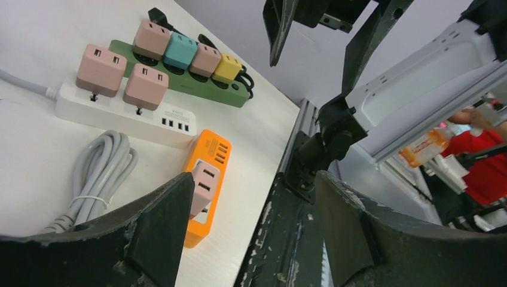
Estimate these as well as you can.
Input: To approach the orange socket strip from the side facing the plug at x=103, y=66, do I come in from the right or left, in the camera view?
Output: Left.
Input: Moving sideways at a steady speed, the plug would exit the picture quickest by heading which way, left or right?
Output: Left.
